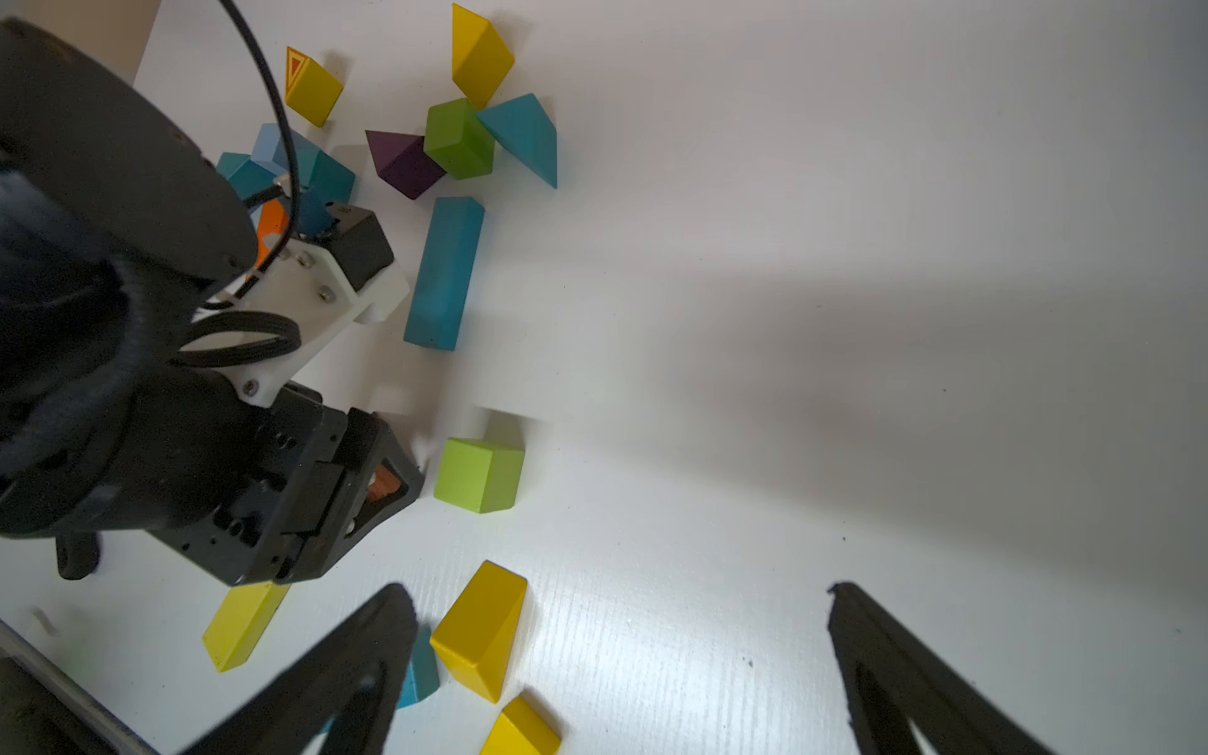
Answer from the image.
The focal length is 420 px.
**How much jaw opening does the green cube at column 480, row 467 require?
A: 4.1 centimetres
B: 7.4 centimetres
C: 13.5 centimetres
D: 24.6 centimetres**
A

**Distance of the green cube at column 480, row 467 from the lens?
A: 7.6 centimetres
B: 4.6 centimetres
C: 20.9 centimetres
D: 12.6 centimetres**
C

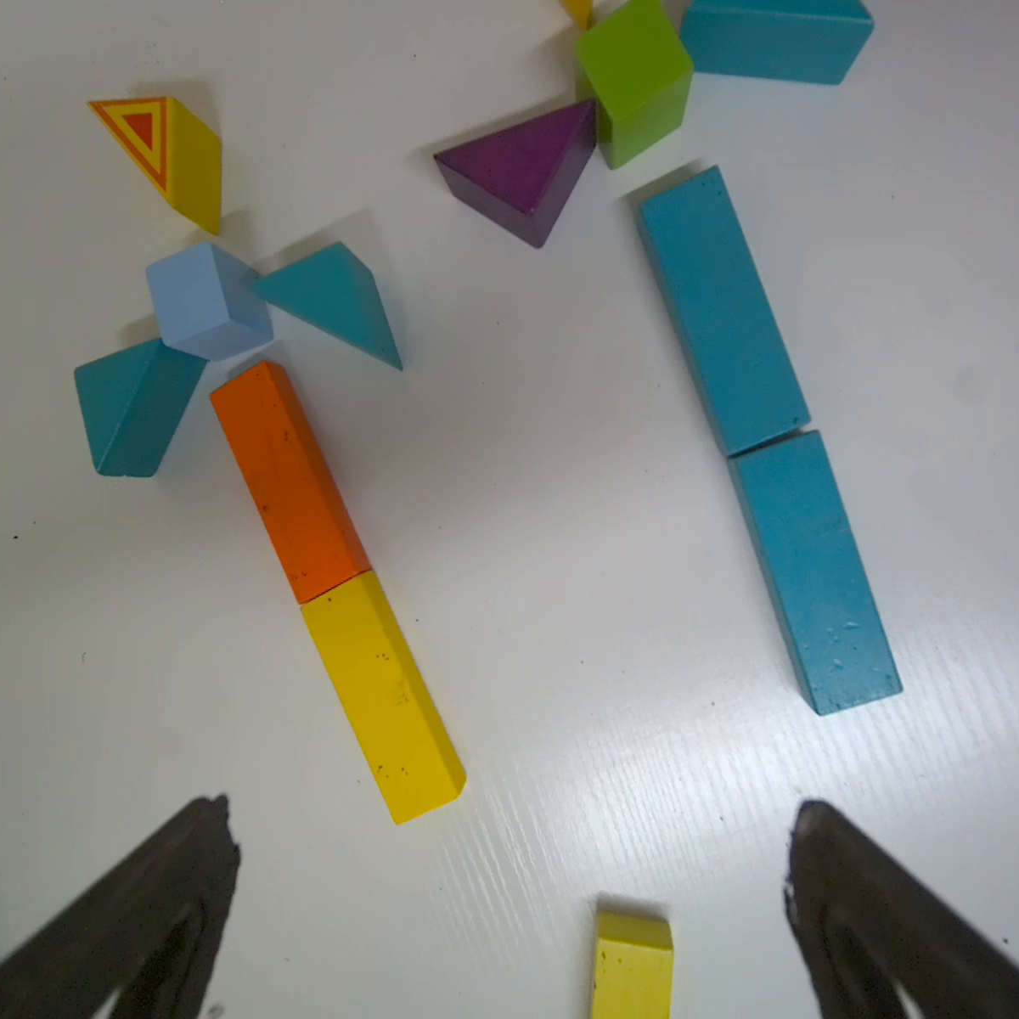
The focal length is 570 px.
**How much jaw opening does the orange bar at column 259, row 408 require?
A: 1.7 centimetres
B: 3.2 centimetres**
B

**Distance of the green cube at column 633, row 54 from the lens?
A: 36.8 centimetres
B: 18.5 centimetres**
B

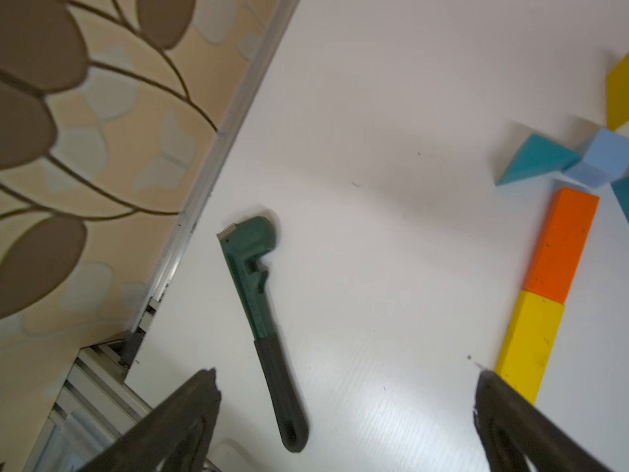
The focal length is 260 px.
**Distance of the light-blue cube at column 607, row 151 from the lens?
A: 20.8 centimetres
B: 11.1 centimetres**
A

